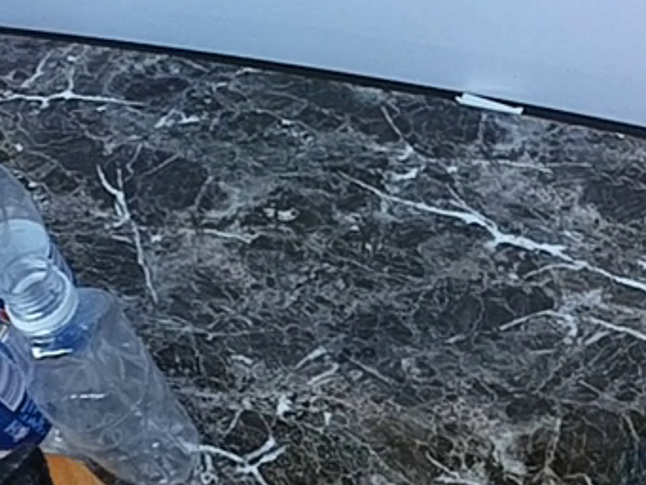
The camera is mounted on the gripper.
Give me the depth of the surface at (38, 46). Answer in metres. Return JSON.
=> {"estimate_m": 0.718}
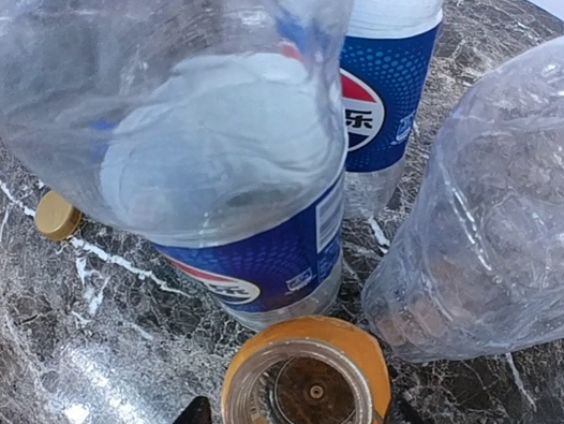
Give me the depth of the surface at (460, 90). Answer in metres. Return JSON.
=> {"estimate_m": 0.259}
